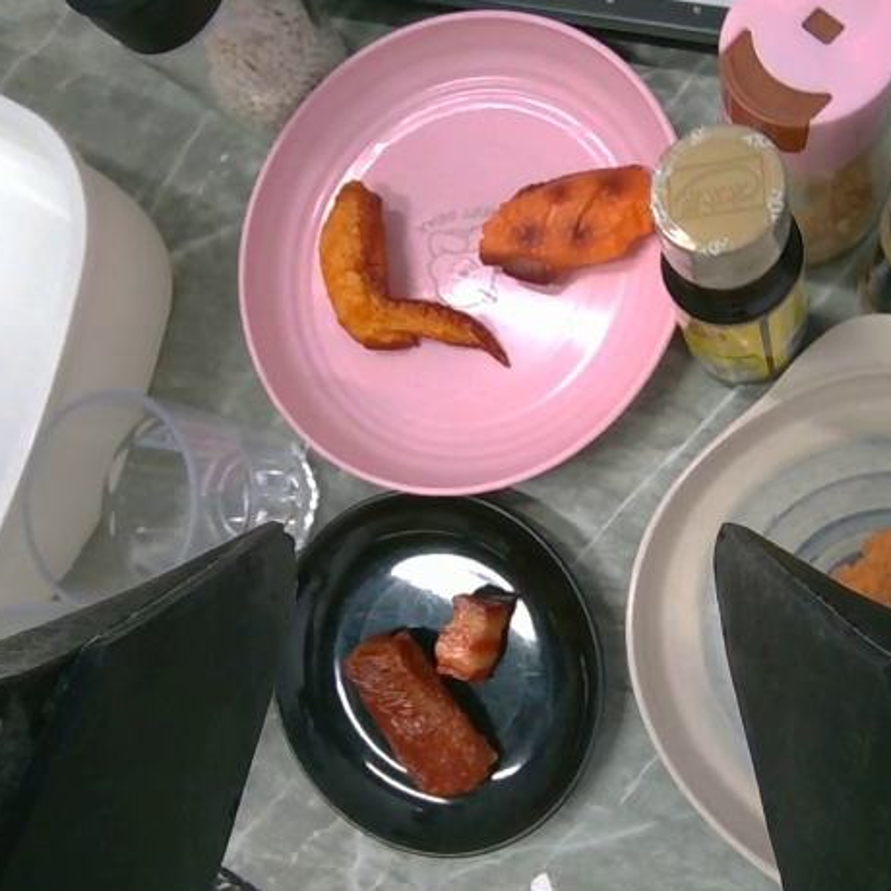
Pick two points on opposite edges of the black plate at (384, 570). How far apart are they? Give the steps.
Real size ≈ 14.8 cm
Edges: (409, 849), (477, 501)
Size in pixels = √((477 - 409)² + (849 - 501)²) = 355 px
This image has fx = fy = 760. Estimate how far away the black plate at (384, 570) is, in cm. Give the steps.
Distance = focal length · real size / size in pixels = 760 · 14.8 / 355 = 31.7 cm
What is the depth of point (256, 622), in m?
0.13
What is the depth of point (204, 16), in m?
0.28
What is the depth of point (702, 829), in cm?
29.4
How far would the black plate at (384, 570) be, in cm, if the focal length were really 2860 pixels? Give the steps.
Distance = focal length · real size / size in pixels = 2860 · 14.8 / 355 = 119.2 cm
